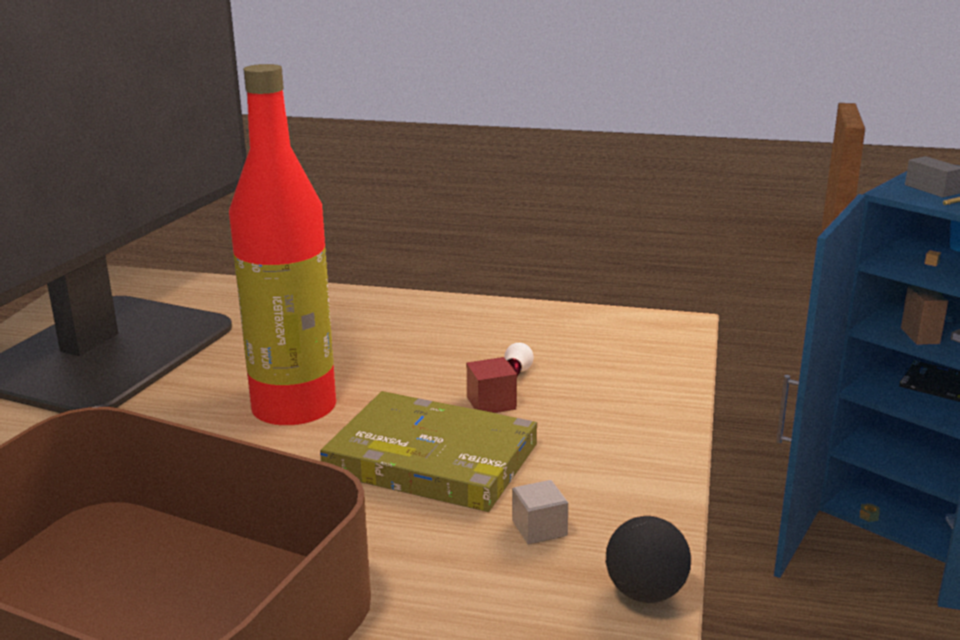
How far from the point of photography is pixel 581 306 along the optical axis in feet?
3.809

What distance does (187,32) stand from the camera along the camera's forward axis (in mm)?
1094

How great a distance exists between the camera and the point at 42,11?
0.918 meters

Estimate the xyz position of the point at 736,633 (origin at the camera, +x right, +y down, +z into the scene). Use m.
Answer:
(0.489, 0.597, 2.057)

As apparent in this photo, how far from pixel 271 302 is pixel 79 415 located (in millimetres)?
177

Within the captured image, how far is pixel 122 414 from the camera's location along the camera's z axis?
79.1 cm

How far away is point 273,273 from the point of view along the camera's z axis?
87.7 cm

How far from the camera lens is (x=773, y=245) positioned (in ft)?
12.872

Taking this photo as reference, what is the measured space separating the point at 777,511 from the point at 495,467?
5.725ft

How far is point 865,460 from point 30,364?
181.6 centimetres

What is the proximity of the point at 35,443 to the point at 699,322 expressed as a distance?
653 millimetres

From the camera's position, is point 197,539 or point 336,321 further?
point 336,321

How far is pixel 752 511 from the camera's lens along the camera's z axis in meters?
2.419

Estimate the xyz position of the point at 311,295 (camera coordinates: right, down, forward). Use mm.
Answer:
(-140, -20, 899)

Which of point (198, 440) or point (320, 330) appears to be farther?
point (320, 330)

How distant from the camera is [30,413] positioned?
96.1cm

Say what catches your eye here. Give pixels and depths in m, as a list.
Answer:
- bulb (519,357): 1.004 m
- block (540,511): 0.770 m

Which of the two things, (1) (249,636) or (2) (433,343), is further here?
(2) (433,343)
